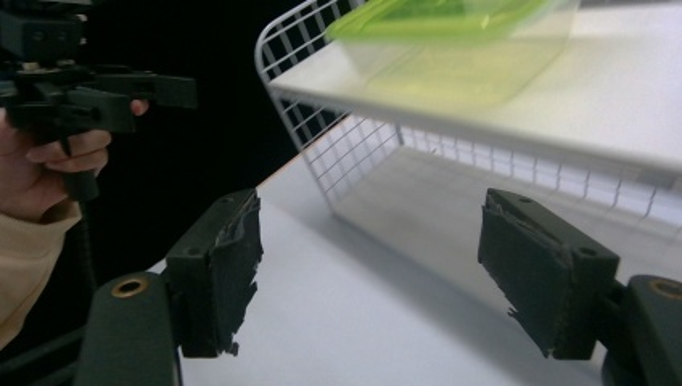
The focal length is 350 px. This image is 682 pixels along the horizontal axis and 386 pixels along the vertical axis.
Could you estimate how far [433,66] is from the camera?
0.22m

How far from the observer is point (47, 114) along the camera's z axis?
22.0cm

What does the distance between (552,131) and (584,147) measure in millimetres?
17

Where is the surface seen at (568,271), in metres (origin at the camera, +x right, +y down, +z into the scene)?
(0.041, 0.014, 0.062)

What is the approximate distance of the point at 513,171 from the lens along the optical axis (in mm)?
432

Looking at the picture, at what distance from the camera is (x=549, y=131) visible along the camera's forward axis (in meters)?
0.16

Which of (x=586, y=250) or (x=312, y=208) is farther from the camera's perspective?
(x=312, y=208)

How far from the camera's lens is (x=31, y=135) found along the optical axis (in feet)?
0.88

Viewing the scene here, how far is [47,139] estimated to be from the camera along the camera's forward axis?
271mm

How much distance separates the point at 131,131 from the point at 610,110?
0.870 ft

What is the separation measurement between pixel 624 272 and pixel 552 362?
10.7cm

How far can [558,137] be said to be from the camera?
0.509 feet

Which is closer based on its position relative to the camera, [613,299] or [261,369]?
[613,299]

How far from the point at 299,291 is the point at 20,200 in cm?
28.1

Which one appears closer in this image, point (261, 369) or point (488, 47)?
point (488, 47)

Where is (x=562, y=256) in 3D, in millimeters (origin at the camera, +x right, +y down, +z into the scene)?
(41, 12, 64)

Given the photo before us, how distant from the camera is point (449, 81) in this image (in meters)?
0.21

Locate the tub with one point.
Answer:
(459, 49)
